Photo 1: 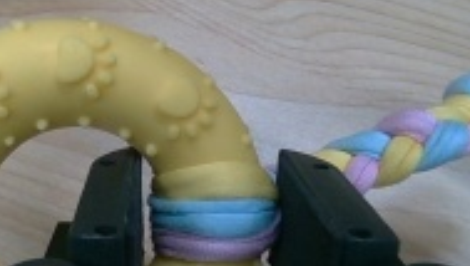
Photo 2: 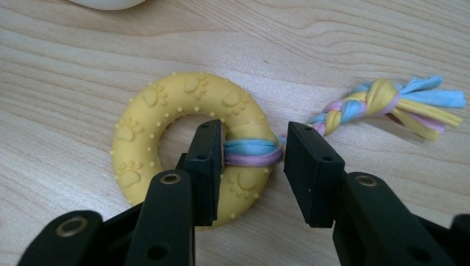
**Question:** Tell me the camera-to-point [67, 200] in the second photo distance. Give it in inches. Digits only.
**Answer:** 4.4

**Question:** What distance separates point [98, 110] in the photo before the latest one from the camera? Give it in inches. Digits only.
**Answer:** 3.6

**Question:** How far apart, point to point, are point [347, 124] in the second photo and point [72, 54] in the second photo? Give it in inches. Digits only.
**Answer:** 5.8

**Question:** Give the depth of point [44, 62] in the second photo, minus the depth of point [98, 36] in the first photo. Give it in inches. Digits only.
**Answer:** 1.4

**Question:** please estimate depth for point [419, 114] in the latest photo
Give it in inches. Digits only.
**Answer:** 4.4

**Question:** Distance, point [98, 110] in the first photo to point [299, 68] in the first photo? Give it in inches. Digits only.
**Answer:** 3.9

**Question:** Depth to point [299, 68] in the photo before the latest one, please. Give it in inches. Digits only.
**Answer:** 7.1

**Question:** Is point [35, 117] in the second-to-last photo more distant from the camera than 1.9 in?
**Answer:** Yes

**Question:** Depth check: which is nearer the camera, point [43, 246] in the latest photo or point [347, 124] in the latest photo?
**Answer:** point [43, 246] in the latest photo

